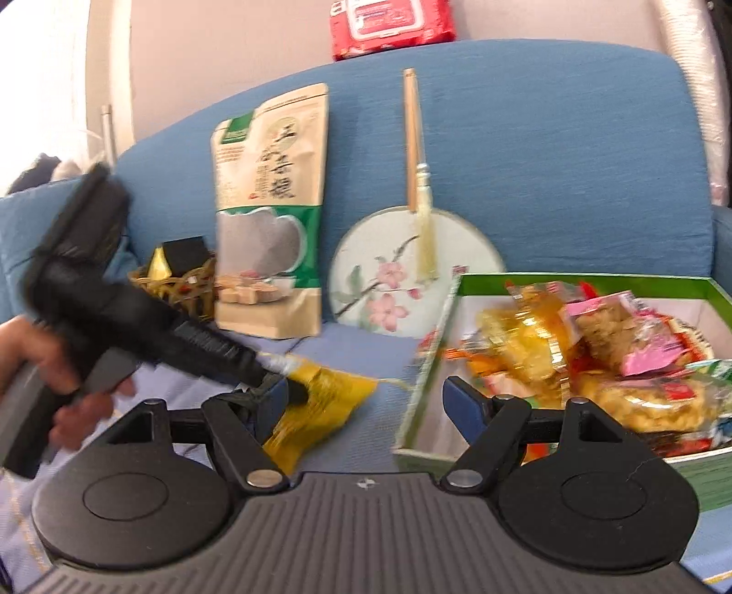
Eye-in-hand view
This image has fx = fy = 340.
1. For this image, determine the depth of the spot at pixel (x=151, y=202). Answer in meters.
0.543 meters
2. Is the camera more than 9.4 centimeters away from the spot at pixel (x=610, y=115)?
Yes
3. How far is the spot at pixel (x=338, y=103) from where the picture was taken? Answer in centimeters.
31.6 centimeters
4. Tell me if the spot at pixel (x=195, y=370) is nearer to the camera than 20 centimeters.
Yes
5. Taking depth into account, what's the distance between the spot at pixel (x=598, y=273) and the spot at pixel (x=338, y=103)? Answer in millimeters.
306 millimeters
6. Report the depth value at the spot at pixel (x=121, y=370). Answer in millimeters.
142 millimeters
